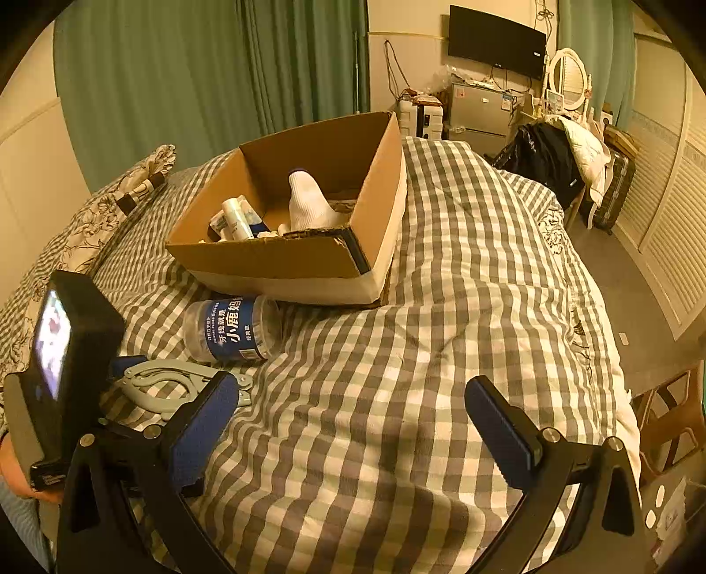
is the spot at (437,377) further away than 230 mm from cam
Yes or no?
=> No
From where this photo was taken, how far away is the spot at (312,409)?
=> Approx. 157 mm
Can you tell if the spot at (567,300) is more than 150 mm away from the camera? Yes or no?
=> Yes
